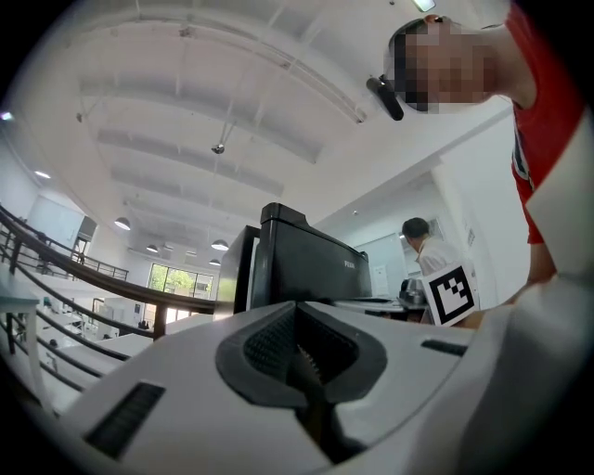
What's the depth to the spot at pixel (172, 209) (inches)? 158.8 in
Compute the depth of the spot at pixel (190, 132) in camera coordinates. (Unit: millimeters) 2039 mm
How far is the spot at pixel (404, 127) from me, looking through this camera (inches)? 45.0 in
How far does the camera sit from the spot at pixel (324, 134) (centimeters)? 224.0 cm
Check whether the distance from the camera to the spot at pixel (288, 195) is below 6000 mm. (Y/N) Y
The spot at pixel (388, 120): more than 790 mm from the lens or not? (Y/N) Y
